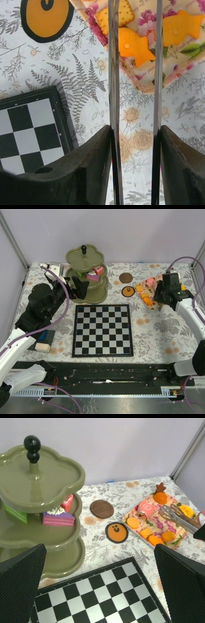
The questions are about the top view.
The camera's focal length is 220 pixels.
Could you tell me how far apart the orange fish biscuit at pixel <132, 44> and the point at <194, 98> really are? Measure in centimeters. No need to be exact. 11 centimeters
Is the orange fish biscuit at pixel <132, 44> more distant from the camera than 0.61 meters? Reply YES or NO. NO
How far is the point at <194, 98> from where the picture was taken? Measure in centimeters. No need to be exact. 27 centimeters
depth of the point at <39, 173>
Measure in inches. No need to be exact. 3 inches
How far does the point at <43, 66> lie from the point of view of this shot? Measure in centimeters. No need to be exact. 34 centimeters
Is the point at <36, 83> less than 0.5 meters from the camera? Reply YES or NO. YES
